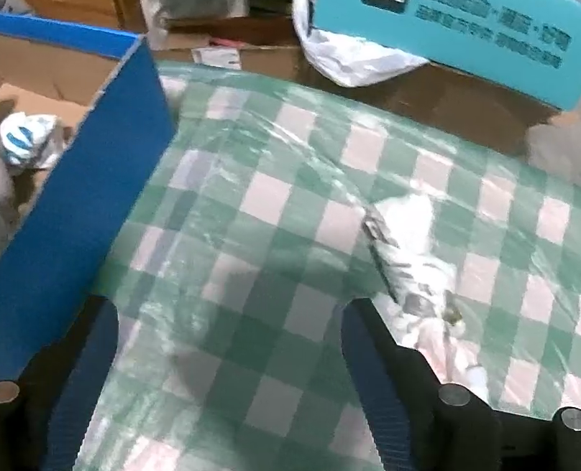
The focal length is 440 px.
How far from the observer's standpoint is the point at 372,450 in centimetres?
28.1

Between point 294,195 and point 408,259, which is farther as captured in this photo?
point 294,195

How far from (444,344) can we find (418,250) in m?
0.068

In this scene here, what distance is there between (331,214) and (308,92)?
0.109 meters

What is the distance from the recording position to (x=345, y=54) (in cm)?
48.3

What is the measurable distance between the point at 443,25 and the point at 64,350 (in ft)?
1.612

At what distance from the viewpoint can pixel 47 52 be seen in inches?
11.78

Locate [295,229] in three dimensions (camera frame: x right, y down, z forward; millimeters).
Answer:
(4, -5, 333)

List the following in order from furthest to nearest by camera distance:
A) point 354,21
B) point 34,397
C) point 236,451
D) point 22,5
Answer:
point 22,5, point 354,21, point 236,451, point 34,397

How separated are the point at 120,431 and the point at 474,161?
1.119ft

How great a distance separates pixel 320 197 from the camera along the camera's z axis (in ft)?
1.129

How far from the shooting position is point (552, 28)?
1.316 ft

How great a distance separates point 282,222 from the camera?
333 mm

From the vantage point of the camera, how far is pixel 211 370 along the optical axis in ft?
0.946

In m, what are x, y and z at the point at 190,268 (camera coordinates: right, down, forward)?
(-0.069, 0.023, 0.306)

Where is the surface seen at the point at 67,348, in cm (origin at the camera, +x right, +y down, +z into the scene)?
(-4.8, 2.6, 8.6)

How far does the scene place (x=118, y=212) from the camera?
311mm

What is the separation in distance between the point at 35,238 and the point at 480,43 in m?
0.480

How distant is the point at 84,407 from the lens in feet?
0.274

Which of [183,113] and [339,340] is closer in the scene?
[339,340]

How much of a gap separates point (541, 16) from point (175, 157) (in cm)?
42.4

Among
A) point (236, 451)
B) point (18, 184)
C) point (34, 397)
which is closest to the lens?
point (34, 397)

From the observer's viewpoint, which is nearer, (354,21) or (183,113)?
(183,113)
